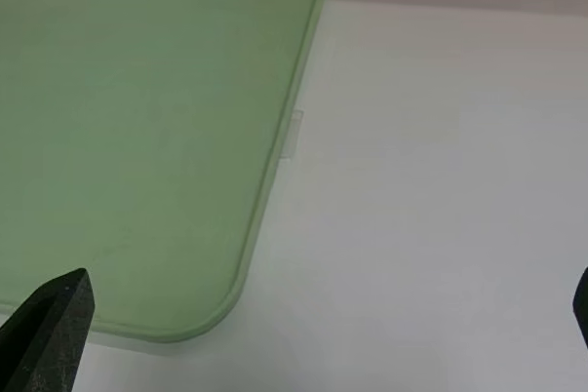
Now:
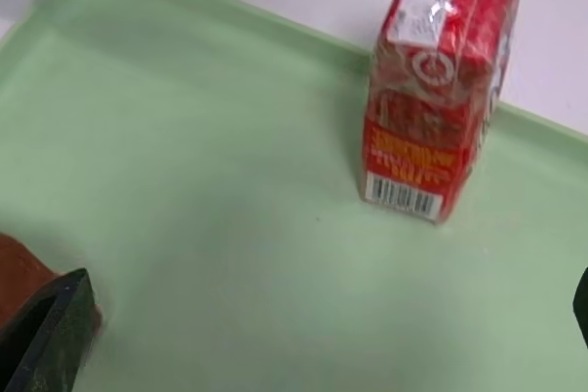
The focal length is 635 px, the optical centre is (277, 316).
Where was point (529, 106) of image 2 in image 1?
out of view
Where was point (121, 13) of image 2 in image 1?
out of view
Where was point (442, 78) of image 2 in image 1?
out of view
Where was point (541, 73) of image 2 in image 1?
out of view
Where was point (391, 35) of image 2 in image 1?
out of view
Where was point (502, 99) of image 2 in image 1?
out of view
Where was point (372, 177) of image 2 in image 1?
out of view
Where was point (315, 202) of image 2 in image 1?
out of view
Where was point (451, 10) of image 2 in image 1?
out of view
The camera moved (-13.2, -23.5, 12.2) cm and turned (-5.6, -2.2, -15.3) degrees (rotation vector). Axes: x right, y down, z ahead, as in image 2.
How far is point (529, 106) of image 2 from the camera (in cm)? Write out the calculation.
Same point in image 1: out of view, so can't triangulate
Depth ~ 26.2 cm
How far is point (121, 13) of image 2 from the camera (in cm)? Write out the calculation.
Same point in image 1: out of view, so can't triangulate
Depth ~ 28.6 cm
